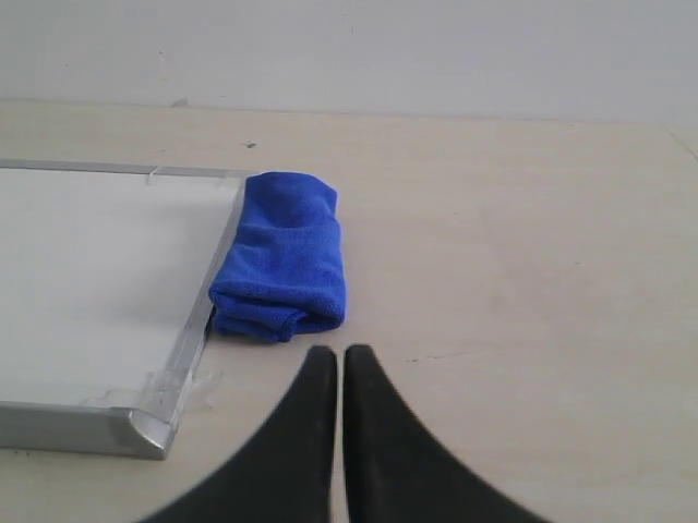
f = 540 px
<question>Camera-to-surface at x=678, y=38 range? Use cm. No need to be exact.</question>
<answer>Approximately 59 cm</answer>
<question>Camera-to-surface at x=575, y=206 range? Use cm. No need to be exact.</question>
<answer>Approximately 50 cm</answer>
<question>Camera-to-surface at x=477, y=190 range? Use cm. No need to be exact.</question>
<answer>Approximately 52 cm</answer>
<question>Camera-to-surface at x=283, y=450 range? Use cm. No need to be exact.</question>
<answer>Approximately 8 cm</answer>
